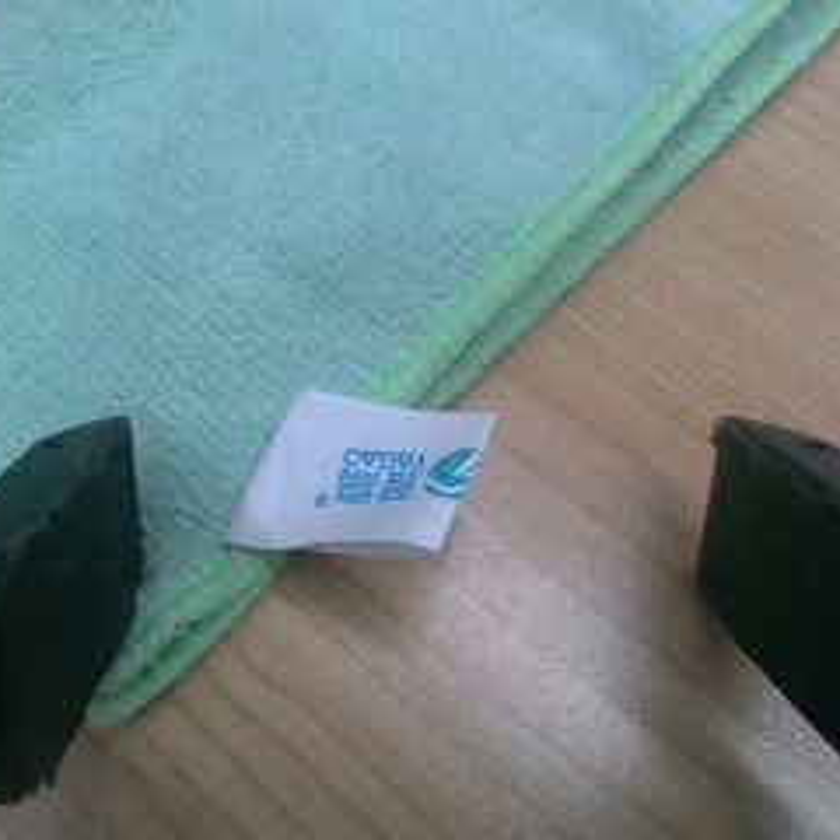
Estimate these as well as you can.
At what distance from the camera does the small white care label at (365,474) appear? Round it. 8 centimeters.
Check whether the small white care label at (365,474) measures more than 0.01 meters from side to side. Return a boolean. True
